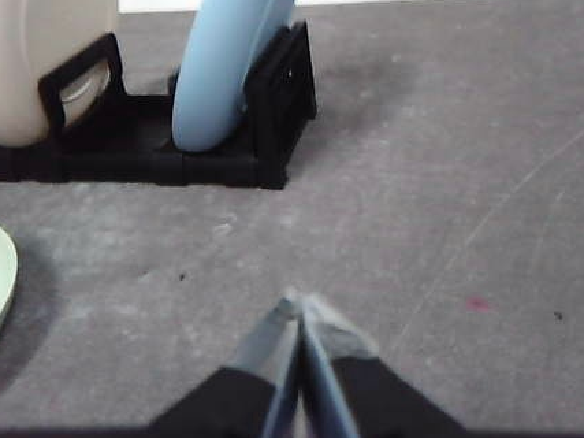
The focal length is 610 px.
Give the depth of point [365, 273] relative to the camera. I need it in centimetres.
34.3
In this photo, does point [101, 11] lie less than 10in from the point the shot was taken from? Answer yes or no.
no
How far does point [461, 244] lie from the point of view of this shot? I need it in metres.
0.352
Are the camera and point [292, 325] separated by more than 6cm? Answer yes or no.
yes
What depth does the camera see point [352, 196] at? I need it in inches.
16.1
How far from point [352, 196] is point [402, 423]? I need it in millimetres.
330
